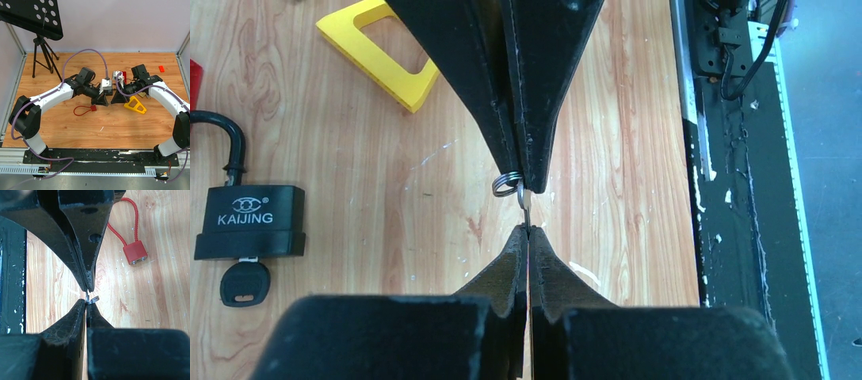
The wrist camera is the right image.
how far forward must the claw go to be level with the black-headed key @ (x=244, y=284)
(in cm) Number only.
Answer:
1.1
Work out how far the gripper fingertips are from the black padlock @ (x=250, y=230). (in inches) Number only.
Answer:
7.6
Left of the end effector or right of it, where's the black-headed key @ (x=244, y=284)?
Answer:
left
